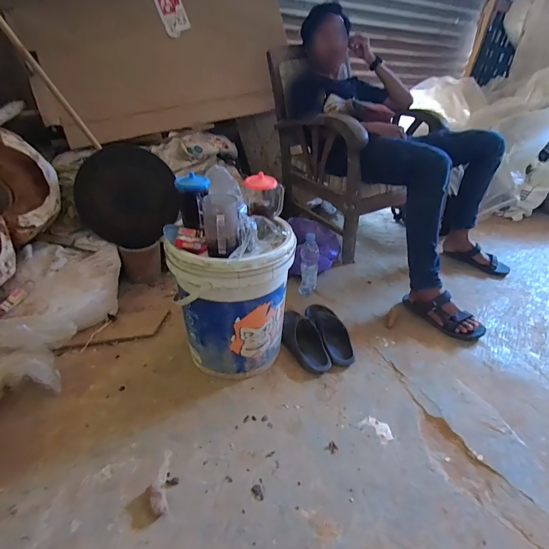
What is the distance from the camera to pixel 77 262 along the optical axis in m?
1.094

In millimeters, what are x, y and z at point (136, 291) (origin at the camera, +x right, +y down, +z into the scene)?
(-487, 62, 1205)

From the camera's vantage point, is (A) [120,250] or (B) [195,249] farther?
(A) [120,250]

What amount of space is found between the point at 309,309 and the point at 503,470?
0.619 metres

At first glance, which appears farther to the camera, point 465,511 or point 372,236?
point 372,236

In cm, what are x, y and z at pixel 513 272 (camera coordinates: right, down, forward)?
(95.2, -0.9, 136.0)

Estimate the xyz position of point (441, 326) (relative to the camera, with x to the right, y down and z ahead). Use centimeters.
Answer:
(52.0, 16.2, 106.3)

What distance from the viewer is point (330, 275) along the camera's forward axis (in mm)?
1327

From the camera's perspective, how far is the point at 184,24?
1450 millimetres

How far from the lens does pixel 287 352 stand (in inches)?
38.12

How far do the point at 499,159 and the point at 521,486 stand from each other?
3.507ft

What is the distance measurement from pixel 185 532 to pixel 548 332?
115.3 cm

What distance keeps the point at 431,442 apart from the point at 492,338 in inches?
18.24

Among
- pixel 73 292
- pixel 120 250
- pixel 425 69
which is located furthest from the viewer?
pixel 425 69

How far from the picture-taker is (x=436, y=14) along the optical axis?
81.83 inches

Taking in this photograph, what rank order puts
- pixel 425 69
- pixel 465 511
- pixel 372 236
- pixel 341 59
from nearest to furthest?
pixel 465 511, pixel 341 59, pixel 372 236, pixel 425 69

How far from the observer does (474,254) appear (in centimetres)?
139.9

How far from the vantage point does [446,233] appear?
4.752 ft

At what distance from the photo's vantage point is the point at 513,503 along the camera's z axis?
0.662 m

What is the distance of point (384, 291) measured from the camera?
48.63 inches

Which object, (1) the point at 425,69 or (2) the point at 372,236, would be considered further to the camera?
(1) the point at 425,69

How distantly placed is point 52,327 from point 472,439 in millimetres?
1046

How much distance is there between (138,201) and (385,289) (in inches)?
36.51
